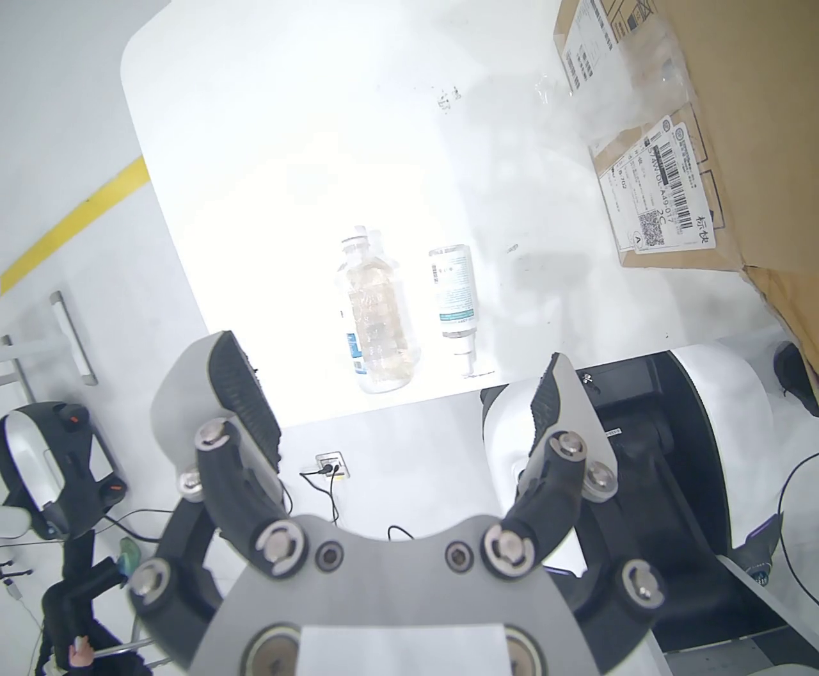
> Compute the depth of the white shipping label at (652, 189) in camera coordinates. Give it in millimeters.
roughly 210 millimeters
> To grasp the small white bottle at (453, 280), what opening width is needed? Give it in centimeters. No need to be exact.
roughly 4 centimeters
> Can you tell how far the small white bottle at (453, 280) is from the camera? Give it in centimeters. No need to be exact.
roughly 31 centimeters
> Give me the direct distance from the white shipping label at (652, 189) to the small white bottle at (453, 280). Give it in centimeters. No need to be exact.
roughly 17 centimeters
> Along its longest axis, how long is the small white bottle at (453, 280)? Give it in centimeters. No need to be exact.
roughly 14 centimeters
